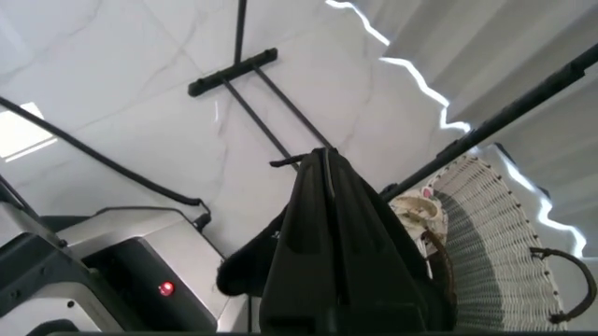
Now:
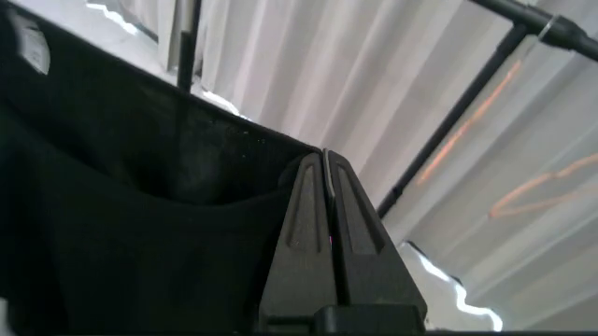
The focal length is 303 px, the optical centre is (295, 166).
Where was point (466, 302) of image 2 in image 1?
[549, 217]
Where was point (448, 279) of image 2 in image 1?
[533, 189]
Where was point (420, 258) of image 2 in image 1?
[506, 163]
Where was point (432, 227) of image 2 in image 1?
[537, 130]
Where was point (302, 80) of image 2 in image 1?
out of view
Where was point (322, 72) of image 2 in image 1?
out of view
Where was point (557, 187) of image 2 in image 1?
out of view
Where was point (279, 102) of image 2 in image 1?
out of view
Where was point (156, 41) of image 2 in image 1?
out of view
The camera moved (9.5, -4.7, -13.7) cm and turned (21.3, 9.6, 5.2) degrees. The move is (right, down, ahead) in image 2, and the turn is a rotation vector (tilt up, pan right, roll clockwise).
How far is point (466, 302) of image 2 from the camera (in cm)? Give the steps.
Same point in image 1: (549, 217)
Lens distortion: too large to triangulate
Depth by eye ≈ 145.0 cm
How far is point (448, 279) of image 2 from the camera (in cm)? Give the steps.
Same point in image 1: (533, 189)
Lens distortion: too large to triangulate
Depth by eye ≈ 151.6 cm
